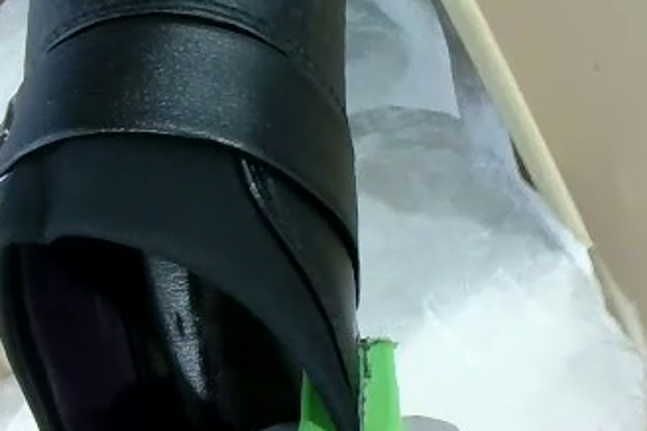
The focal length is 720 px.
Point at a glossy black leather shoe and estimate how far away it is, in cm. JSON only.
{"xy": [172, 158], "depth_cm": 10.4}
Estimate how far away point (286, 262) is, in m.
0.11
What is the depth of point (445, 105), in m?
0.33
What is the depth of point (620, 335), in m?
0.28
